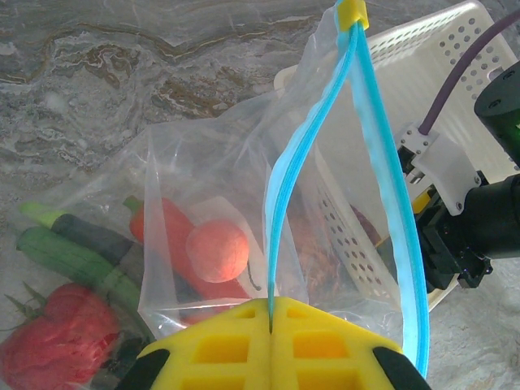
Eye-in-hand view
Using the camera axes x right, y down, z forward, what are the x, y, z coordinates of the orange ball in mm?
(-35, 38, 243)
